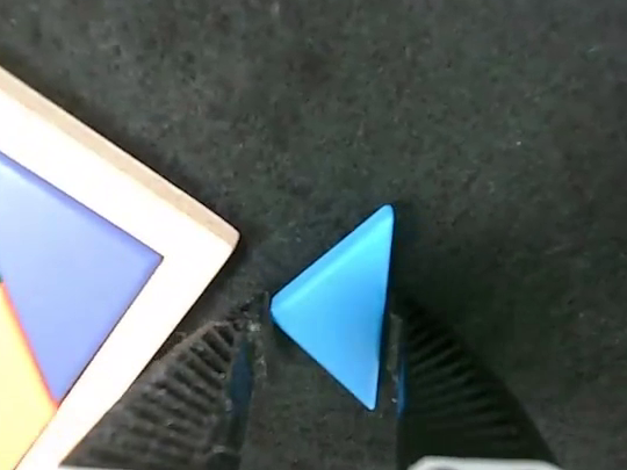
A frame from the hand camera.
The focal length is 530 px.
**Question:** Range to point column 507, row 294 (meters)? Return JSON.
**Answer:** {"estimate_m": 0.117}

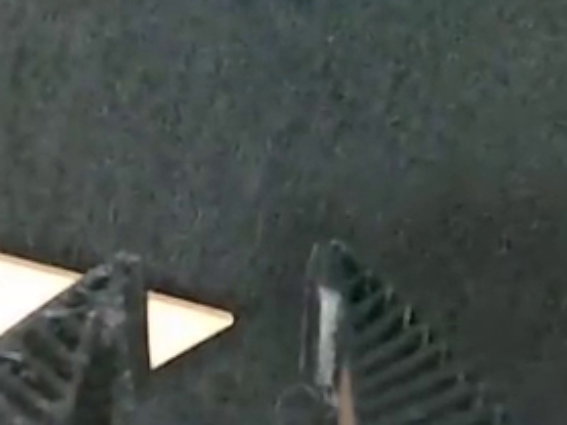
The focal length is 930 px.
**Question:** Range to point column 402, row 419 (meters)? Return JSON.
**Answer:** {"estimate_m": 0.102}

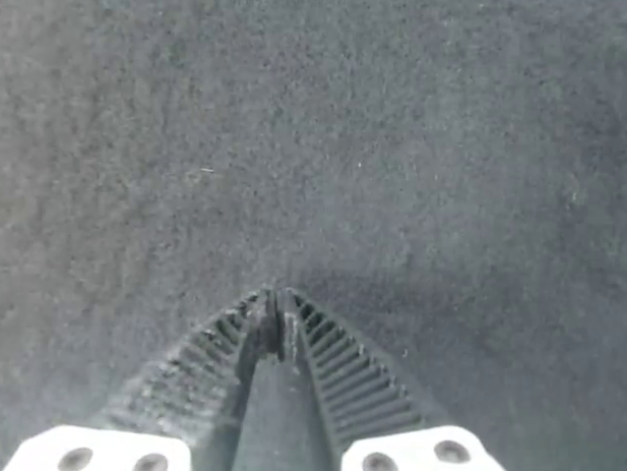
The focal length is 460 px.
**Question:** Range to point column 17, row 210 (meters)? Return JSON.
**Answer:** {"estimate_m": 0.135}

